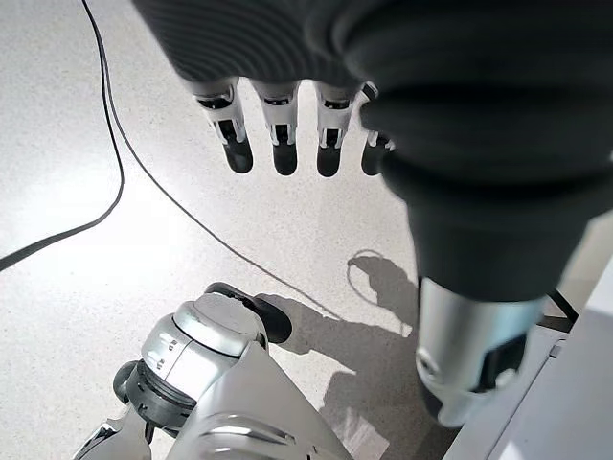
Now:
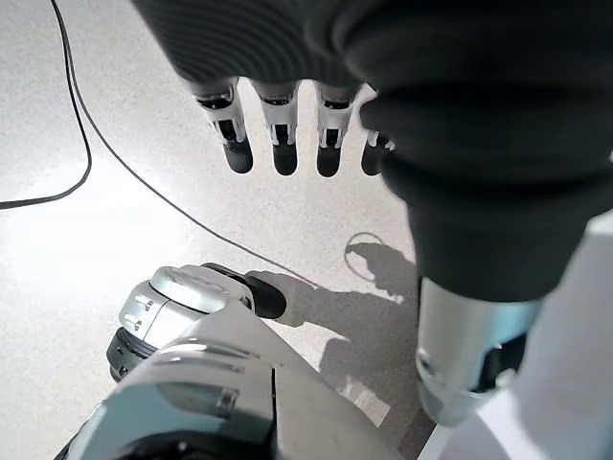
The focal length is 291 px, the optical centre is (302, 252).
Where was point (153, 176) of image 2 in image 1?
[173, 195]
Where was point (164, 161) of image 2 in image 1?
[184, 181]
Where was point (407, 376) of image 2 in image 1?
[409, 412]
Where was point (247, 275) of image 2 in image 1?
[256, 297]
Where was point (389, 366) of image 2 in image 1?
[391, 400]
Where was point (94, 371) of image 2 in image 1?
[97, 383]
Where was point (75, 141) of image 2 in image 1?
[102, 158]
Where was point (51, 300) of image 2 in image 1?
[62, 309]
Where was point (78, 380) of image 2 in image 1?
[80, 392]
